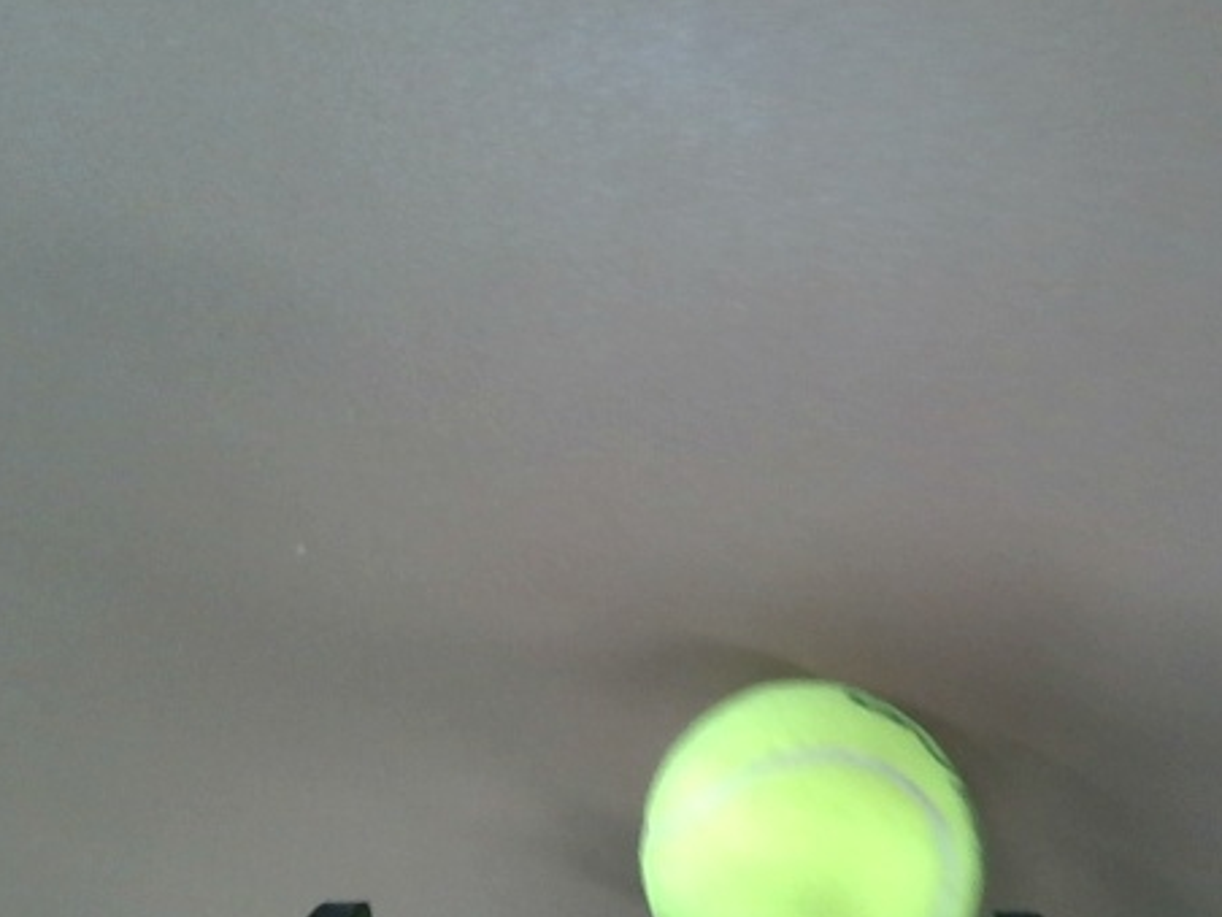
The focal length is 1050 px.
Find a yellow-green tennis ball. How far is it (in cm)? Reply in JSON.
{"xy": [809, 853], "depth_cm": 19.1}
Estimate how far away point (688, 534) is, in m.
0.238
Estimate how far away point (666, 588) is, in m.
0.241
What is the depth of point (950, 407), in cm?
22.7
